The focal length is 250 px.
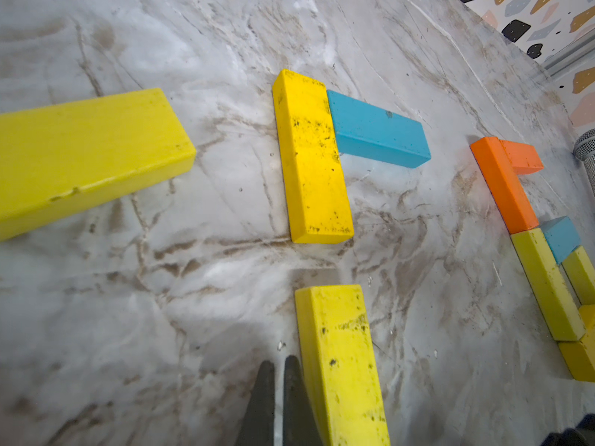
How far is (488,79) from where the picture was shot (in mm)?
377

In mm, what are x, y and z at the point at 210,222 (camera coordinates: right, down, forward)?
(-38, 0, 105)

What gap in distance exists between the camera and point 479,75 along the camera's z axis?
0.36 meters

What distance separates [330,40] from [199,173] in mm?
158

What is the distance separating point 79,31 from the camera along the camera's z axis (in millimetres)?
100

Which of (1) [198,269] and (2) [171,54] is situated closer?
(1) [198,269]

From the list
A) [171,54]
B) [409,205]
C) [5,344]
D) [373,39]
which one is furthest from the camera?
[373,39]

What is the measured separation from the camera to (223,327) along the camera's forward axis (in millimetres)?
95

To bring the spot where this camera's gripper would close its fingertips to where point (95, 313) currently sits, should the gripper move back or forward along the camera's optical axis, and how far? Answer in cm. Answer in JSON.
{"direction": "back", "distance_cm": 1.8}

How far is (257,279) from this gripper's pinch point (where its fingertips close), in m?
0.04

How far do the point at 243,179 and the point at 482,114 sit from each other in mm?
330

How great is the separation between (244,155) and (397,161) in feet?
0.38

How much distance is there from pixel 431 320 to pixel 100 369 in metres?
0.17

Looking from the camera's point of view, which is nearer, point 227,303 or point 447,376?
point 227,303

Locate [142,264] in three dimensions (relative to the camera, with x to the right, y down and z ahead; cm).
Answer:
(-5.7, 1.4, 8.7)

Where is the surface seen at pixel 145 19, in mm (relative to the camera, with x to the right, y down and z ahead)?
(-75, -94, 119)

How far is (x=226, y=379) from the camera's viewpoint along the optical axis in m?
0.09

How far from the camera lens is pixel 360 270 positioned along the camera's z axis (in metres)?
0.14

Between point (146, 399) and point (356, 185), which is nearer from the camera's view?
point (146, 399)

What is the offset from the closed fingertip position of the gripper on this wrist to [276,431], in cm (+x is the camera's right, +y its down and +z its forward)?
(0.2, 2.2, 0.1)

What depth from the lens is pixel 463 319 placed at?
0.18 m

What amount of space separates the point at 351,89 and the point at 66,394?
0.718 ft

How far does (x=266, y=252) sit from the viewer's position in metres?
0.12

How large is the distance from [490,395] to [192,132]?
0.23m

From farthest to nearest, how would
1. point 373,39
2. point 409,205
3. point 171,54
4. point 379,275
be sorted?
point 373,39
point 409,205
point 379,275
point 171,54

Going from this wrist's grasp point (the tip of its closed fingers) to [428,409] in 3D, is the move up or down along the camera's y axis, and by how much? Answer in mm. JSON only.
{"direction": "down", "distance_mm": 39}

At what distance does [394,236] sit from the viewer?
16.8 cm
